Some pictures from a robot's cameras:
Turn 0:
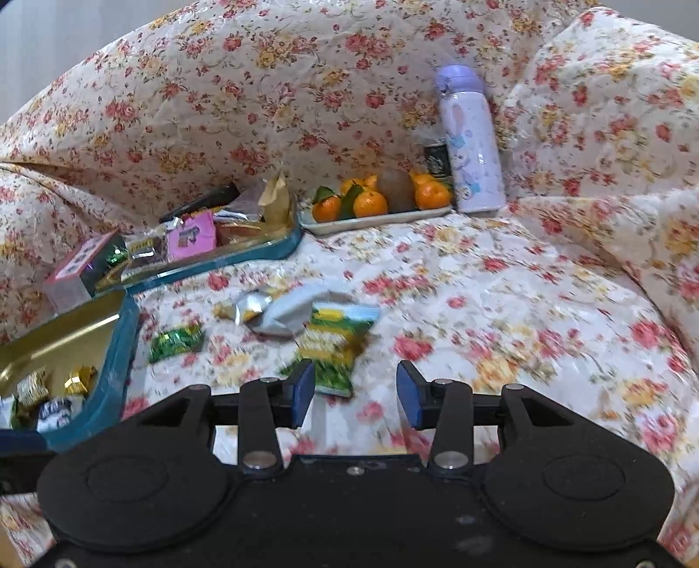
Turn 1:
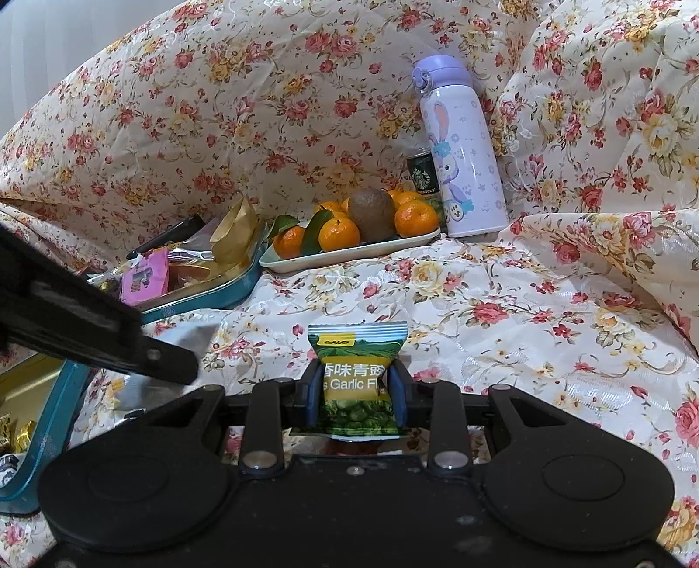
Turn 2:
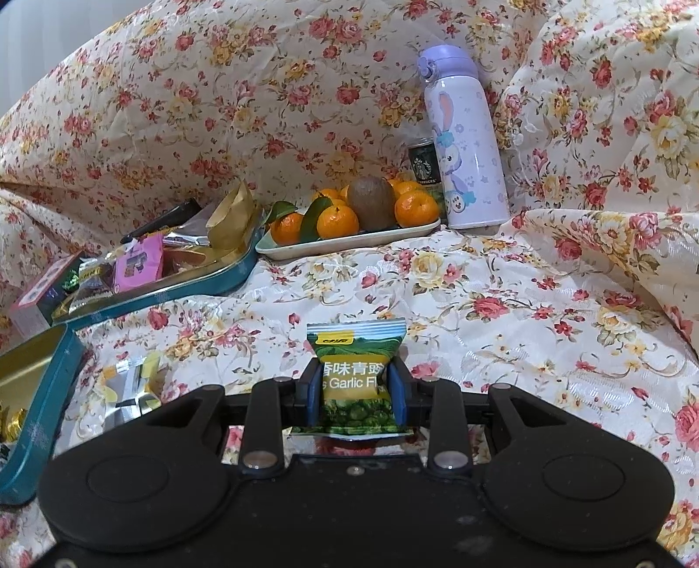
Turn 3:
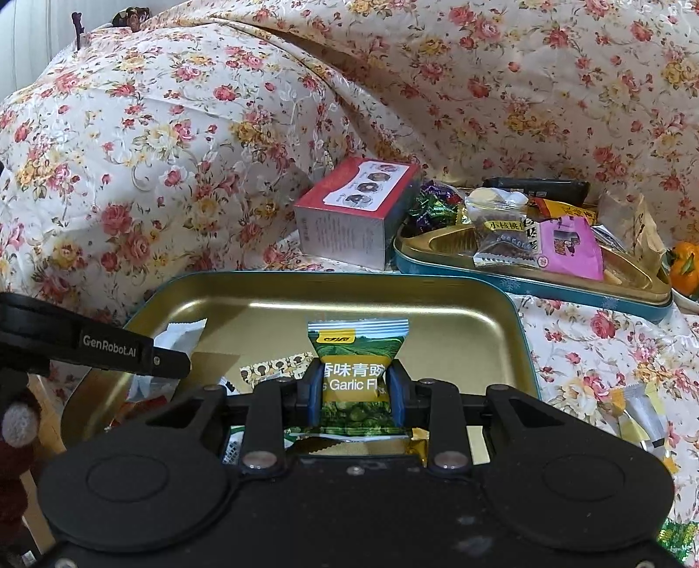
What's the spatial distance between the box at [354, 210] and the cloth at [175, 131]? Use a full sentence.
The real-world distance between the box at [354, 210] and the cloth at [175, 131] is approximately 0.191 meters.
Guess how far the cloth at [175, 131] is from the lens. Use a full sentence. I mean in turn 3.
The distance from the camera to the cloth at [175, 131] is 0.242 meters.
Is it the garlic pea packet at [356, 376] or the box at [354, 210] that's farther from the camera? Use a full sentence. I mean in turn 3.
Of the garlic pea packet at [356, 376] and the box at [354, 210], the camera is farther from the box.
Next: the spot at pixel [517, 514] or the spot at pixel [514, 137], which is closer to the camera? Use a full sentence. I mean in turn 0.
Checking the spot at pixel [517, 514] against the spot at pixel [514, 137], the one with less depth is the spot at pixel [517, 514].
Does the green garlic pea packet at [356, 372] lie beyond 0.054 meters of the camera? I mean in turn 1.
Yes.
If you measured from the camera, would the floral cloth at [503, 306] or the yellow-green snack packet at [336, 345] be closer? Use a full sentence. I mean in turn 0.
From the camera's viewpoint, the closer of the floral cloth at [503, 306] and the yellow-green snack packet at [336, 345] is the yellow-green snack packet.
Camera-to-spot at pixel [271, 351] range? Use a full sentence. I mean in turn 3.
The distance from the camera to the spot at pixel [271, 351] is 0.248 meters.
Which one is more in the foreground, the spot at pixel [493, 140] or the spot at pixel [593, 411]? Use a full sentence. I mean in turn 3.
Comparing the spot at pixel [493, 140] and the spot at pixel [593, 411], the smaller distance from the camera belongs to the spot at pixel [593, 411].
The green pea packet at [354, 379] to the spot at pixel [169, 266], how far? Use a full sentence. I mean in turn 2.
Between the green pea packet at [354, 379] and the spot at pixel [169, 266], the distance is 0.274 meters.
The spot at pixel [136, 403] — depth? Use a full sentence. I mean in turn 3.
The distance between the lens and the spot at pixel [136, 403] is 0.180 meters.
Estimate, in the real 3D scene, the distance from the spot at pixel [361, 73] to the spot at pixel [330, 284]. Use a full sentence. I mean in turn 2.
A straight line from the spot at pixel [361, 73] to the spot at pixel [330, 284] would be 0.248 meters long.
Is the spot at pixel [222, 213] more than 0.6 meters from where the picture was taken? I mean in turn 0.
No.
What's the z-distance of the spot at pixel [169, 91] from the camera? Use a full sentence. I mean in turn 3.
The distance between the lens and the spot at pixel [169, 91] is 0.246 meters.
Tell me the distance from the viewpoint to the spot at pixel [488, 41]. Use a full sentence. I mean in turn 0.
The distance between the lens and the spot at pixel [488, 41] is 0.325 meters.
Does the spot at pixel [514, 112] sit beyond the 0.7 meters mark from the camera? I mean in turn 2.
No.
